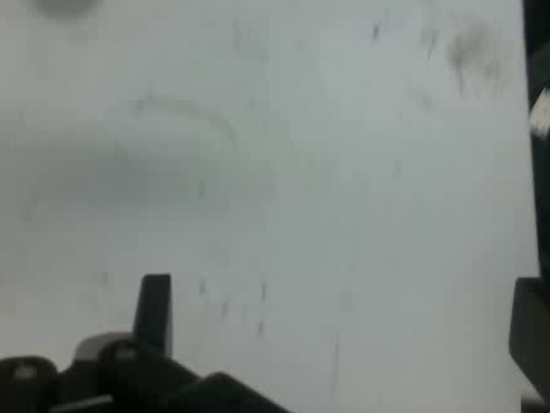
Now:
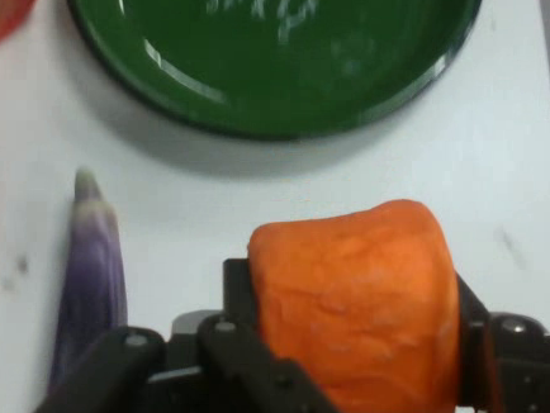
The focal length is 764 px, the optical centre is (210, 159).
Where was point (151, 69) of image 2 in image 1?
out of view
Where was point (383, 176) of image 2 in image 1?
out of view
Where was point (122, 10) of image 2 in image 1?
out of view
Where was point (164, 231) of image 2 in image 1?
out of view
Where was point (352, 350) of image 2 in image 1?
out of view
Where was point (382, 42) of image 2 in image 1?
out of view
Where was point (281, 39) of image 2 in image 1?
out of view
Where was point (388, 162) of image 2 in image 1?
out of view
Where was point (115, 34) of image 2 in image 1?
out of view
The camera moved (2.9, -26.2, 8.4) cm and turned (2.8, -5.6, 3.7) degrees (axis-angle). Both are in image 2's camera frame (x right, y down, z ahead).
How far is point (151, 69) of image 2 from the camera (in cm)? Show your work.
In image 1: out of view, so can't triangulate
Depth by eye ≈ 40.8 cm
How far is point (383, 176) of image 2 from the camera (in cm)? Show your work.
In image 1: out of view, so can't triangulate
Depth by eye ≈ 39.7 cm
